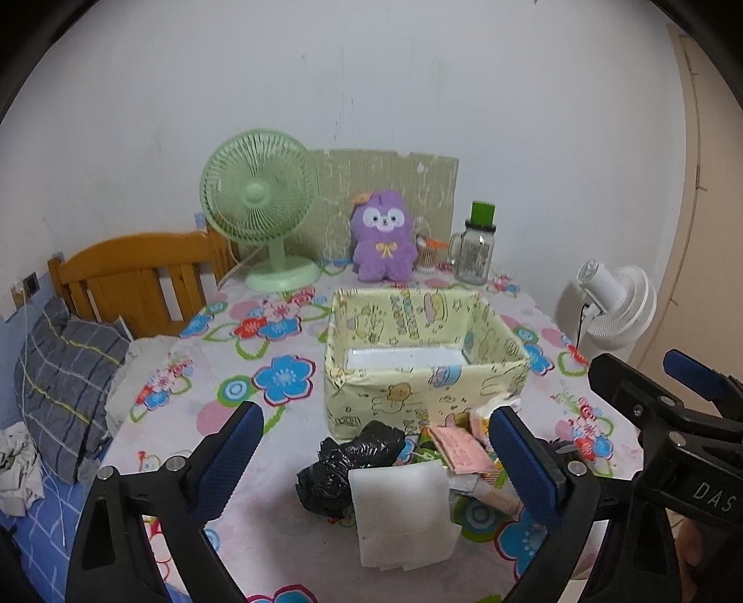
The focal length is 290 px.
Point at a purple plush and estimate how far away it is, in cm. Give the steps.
Pixel: (383, 221)
Opposite edges: (355, 239), (412, 234)
Apparent size = sqrt((412 - 355)^2 + (239 - 234)^2) = 57 px
Actual size: about 12.4 cm
Depth = focal length * actual size / apparent size = 290 * 12.4 / 57 = 63.1 cm
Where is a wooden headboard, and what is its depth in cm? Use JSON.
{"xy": [138, 290], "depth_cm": 66.8}
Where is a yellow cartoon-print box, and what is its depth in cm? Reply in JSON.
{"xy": [406, 398], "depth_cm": 24.6}
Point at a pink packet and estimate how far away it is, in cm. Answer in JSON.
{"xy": [463, 453], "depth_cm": 21.2}
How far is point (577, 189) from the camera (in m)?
0.620
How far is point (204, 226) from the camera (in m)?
0.617
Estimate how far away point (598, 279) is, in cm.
59.5
